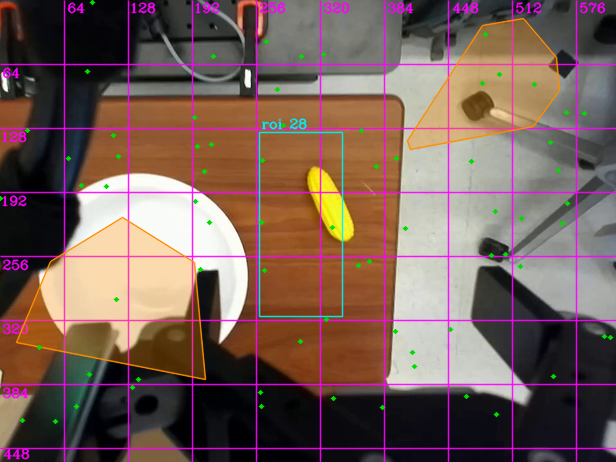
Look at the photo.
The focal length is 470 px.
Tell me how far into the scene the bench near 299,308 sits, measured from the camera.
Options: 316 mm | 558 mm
558 mm

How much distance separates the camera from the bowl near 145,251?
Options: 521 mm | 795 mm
521 mm

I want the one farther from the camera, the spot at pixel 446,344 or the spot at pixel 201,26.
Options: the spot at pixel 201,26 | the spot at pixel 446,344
the spot at pixel 446,344

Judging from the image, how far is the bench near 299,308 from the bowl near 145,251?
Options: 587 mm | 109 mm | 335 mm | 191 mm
191 mm

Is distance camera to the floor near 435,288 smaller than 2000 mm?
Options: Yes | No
Yes

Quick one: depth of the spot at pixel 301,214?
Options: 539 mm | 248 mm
539 mm

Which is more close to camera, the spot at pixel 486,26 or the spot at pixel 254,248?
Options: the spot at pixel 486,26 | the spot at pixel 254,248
the spot at pixel 254,248

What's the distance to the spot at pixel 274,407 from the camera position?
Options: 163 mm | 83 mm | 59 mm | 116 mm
83 mm

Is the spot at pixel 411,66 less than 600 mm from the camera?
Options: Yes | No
No

